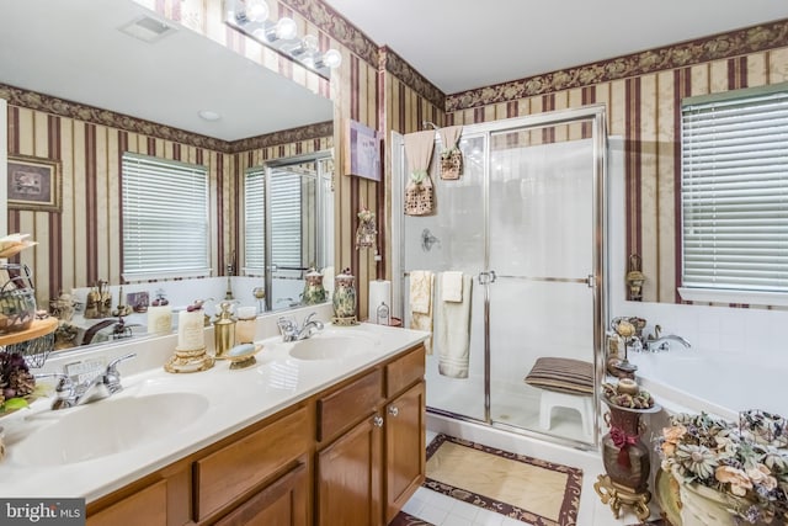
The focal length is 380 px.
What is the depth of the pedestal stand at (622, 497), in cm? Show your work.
Edges: (594, 489), (650, 510)
Physical size ~ 27.9 cm
Apparent size = sqrt((650 - 594)**2 + (510 - 489)**2) = 60 px
Distance = focal length * physical size / apparent size = 380 * 27.9 / 60 = 176.7 cm
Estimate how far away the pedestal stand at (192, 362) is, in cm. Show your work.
Edges: (164, 365), (214, 361)
Physical size ~ 17.2 cm
Apparent size = sqrt((214 - 164)**2 + (365 - 361)**2) = 50 px
Distance = focal length * physical size / apparent size = 380 * 17.2 / 50 = 130.7 cm
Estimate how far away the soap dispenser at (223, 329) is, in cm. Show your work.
Edges: (222, 301), (225, 354)
Physical size ~ 20.3 cm
Apparent size = sqrt((225 - 222)**2 + (354 - 301)**2) = 53 px
Distance = focal length * physical size / apparent size = 380 * 20.3 / 53 = 145.5 cm
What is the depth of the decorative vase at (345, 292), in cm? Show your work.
Edges: (343, 269), (343, 322)
Physical size ~ 28.4 cm
Apparent size = 322 - 269 = 53 px
Distance = focal length * physical size / apparent size = 380 * 28.4 / 53 = 203.6 cm
